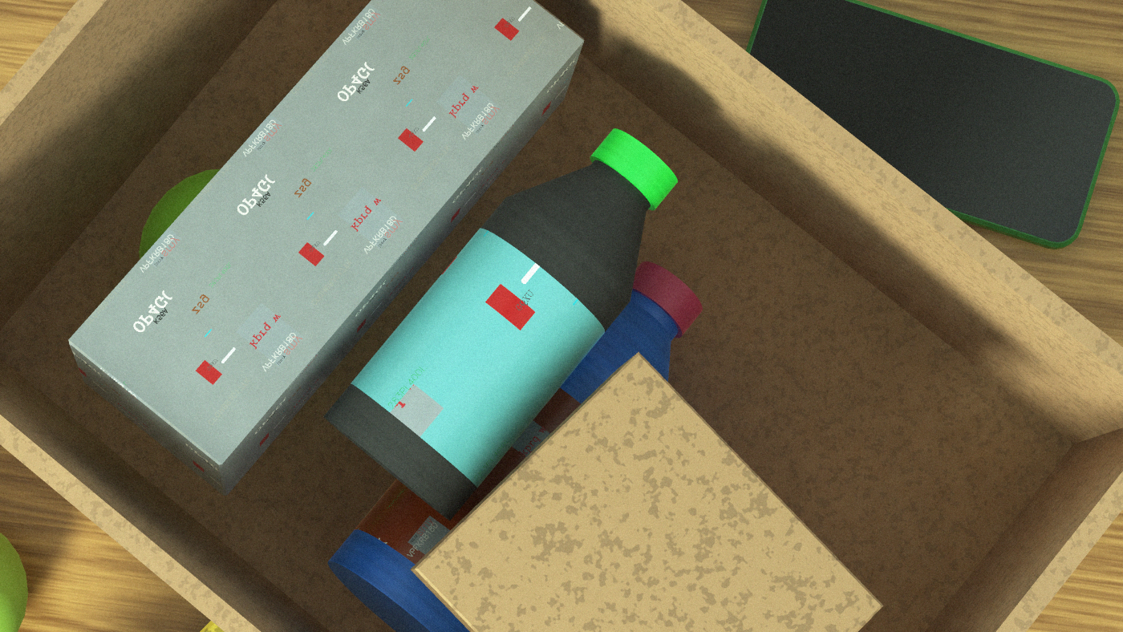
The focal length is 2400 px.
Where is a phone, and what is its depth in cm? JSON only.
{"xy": [950, 111], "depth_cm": 96.9}
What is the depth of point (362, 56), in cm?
85.7
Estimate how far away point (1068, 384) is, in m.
0.866
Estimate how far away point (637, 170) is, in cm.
84.4
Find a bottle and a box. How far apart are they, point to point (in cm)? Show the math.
Bottle: pixel (504, 326), depth: about 82.2 cm
Box: pixel (321, 223), depth: about 84.1 cm
Difference across the image: about 7.4 cm
Depth difference = 84.1 - 82.2 = 1.9 cm
Total distance = sqrt(difference across the image^2 + depth difference^2) = sqrt(7.4^2 + 1.9^2) = 7.6 cm
